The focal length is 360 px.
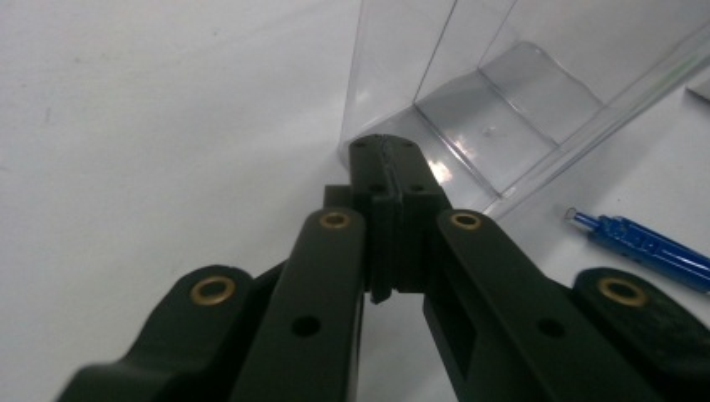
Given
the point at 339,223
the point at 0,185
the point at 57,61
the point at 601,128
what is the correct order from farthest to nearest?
1. the point at 601,128
2. the point at 57,61
3. the point at 0,185
4. the point at 339,223

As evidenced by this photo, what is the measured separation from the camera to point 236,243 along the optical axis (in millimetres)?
120

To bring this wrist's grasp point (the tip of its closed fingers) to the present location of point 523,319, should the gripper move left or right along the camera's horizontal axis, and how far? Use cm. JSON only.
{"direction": "right", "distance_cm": 2.1}

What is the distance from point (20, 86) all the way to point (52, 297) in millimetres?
85

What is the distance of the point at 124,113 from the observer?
136 millimetres

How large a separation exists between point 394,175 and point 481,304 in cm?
4.4

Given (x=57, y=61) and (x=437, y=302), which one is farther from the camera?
(x=57, y=61)

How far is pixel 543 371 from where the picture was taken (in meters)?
0.05

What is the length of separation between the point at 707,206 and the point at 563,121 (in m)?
0.07

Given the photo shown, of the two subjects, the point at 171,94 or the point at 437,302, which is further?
the point at 171,94

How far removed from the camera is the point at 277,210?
12.7cm

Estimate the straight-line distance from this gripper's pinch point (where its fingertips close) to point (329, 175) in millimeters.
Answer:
32

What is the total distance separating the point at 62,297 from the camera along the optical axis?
106mm

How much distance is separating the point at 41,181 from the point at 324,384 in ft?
0.42

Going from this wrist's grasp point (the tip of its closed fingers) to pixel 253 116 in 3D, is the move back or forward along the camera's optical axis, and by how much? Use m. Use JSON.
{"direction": "forward", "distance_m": 0.035}

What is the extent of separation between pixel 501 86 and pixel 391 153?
9.1cm

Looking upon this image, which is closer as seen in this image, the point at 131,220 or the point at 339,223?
the point at 339,223

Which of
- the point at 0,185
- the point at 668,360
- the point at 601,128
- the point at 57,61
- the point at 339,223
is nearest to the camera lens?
the point at 668,360

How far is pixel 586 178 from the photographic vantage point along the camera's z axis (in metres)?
0.15

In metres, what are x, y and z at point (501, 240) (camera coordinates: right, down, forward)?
(0.030, 0.008, 0.074)

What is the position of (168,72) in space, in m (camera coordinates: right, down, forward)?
(-0.076, -0.052, 0.147)

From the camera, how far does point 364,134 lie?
145mm

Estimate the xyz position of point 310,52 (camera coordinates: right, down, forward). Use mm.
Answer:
(-20, -66, 162)

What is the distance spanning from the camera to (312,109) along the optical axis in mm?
148

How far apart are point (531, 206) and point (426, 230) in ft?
0.25

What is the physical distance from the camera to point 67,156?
125mm

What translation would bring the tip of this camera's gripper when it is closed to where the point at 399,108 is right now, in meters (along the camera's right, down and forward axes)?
(0.014, -0.035, 0.046)
